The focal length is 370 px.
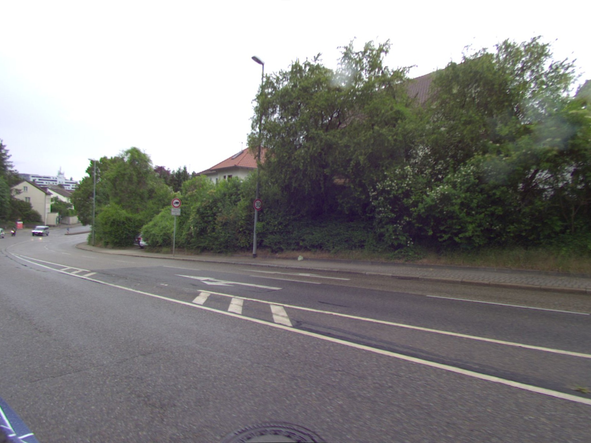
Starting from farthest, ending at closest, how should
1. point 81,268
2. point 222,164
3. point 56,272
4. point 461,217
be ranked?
point 222,164, point 81,268, point 56,272, point 461,217

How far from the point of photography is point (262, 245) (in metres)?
20.8

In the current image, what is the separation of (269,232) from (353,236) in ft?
15.6

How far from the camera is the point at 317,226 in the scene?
1852cm

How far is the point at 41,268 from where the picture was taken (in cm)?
1549

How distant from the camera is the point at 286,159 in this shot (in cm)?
1584

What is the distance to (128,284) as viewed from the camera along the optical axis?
1032cm

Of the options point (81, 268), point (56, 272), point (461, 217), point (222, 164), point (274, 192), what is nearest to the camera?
point (461, 217)

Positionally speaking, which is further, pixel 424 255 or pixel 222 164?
pixel 222 164

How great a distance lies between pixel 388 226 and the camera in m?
15.0

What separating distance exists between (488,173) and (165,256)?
67.9 ft

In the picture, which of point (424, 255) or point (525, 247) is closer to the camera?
point (525, 247)

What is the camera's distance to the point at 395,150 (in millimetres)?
14969

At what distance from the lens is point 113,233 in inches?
1413

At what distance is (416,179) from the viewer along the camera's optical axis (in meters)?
14.2

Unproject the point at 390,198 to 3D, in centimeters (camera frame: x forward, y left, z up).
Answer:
(1470, -375, 87)

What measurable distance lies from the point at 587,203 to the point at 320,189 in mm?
10792

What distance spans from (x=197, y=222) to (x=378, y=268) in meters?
13.0

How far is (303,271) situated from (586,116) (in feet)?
33.0

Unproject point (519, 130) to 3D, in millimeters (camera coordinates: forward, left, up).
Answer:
(12283, -7363, 2916)

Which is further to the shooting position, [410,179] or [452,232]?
[410,179]

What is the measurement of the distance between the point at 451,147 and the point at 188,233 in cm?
1682

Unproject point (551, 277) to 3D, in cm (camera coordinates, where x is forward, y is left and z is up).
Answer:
(1130, -772, -164)
